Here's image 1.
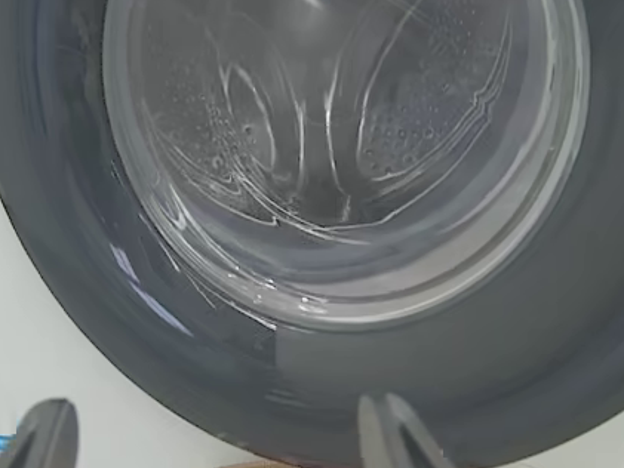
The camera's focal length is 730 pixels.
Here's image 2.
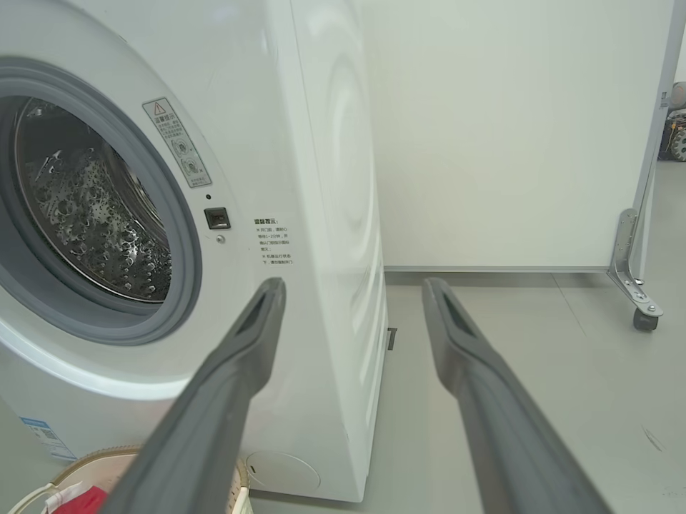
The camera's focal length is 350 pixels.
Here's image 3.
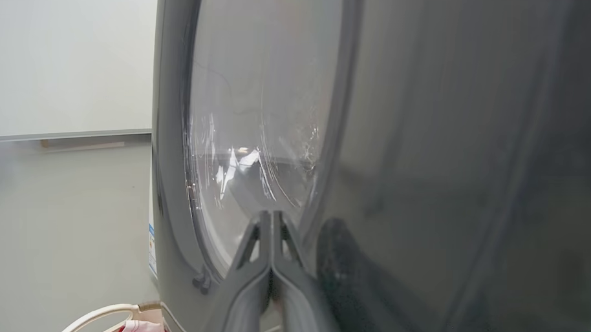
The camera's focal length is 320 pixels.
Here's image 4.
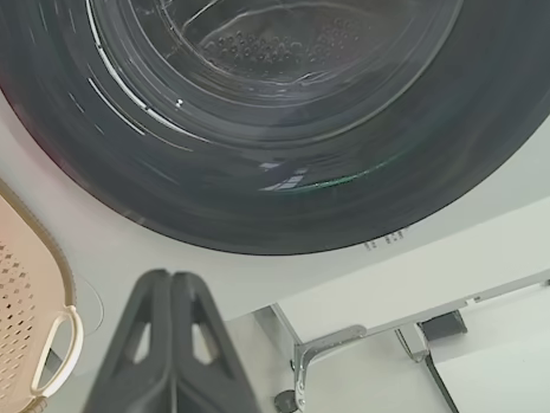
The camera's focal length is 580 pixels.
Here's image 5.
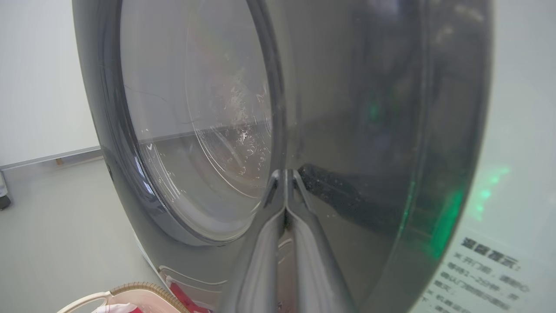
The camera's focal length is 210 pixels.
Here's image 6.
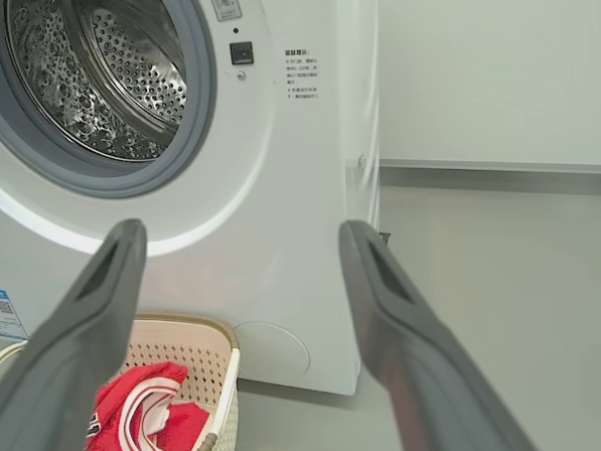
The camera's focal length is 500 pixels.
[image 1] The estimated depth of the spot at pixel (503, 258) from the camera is 54.4 cm.
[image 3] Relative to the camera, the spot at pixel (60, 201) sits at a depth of 82.6 cm.
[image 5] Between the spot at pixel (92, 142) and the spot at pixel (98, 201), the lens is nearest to the spot at pixel (98, 201).
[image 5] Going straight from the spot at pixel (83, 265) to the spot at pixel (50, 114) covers 62.9 cm.
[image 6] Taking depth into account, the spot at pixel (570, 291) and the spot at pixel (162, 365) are 62.8 cm apart.
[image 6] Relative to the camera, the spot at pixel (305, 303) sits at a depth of 58.0 cm.
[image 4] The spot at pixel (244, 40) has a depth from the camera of 54.2 cm.
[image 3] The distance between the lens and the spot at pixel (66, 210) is 78.9 cm.
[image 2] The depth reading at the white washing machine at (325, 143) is 35.2 cm.
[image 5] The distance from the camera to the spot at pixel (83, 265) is 51.5 cm.
